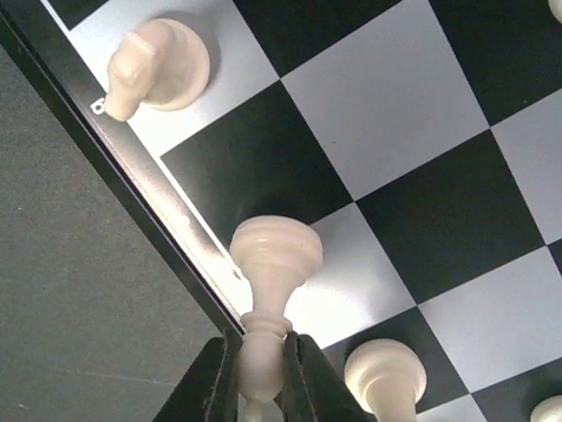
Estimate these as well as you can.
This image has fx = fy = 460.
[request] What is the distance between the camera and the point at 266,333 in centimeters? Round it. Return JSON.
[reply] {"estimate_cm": 9}
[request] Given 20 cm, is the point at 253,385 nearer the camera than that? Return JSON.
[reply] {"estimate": true}
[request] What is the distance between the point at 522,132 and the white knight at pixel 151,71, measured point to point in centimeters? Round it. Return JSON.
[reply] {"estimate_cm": 8}
